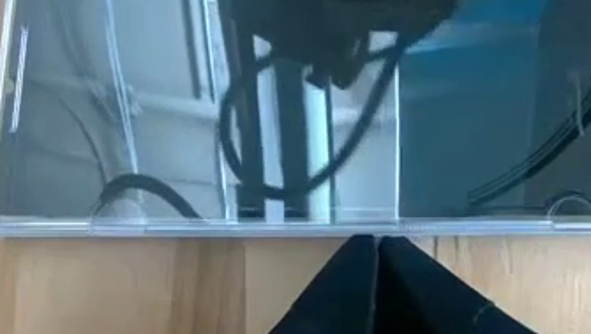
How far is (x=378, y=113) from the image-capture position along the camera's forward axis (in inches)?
4.11

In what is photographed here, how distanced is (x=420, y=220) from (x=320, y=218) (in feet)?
0.058

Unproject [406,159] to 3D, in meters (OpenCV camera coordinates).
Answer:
(0.020, -0.001, 0.103)

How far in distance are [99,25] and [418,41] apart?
6.0 centimetres

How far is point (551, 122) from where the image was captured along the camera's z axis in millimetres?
103

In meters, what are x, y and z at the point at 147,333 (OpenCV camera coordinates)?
(-0.025, 0.028, 0.097)

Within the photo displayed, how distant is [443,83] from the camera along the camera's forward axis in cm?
10.5

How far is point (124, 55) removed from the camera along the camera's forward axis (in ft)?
0.353

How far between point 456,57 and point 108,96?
6.5 cm

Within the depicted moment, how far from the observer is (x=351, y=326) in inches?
2.70

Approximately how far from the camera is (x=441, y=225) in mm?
100

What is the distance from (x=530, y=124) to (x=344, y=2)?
0.041 m

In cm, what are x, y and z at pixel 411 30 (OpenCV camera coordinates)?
(2.2, -2.5, 10.6)

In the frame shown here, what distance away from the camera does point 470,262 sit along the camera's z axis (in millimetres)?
98

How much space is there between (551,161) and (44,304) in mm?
91

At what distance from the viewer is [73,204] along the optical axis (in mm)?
102

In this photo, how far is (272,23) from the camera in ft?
0.352

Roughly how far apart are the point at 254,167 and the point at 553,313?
0.188 feet
